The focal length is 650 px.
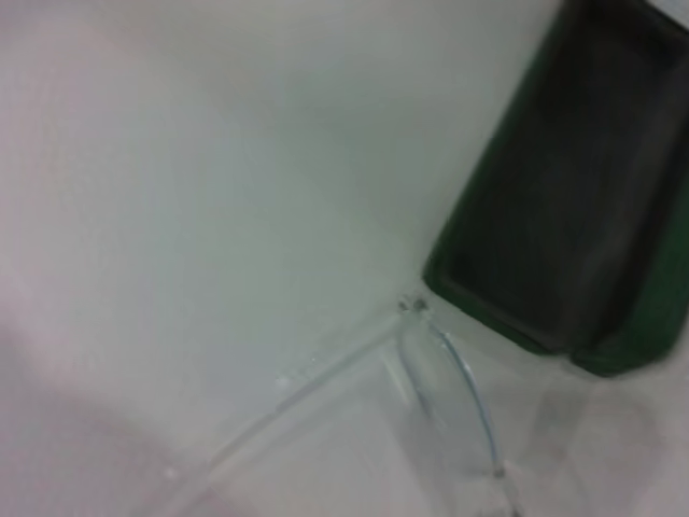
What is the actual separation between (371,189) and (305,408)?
0.305ft

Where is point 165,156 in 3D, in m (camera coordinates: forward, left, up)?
(0.257, 0.073, 0.041)

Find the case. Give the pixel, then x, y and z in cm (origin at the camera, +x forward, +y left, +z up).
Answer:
(581,215), at (27.5, -9.6, 1.9)

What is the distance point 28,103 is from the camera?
249 mm

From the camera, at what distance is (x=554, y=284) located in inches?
10.49

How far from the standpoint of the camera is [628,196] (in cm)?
28.1

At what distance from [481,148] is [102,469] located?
0.643ft

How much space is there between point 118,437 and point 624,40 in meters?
0.268

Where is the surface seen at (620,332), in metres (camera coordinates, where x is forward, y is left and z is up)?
(0.209, -0.085, -0.023)

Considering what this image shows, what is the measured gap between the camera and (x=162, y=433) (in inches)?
9.35

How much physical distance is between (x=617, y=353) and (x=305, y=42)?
17.4cm

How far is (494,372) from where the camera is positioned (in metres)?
0.265

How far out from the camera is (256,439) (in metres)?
0.243

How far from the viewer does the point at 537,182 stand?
274 millimetres

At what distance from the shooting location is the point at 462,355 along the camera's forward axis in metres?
0.264

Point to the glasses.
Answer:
(431, 367)

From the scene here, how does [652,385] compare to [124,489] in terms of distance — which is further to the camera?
[652,385]
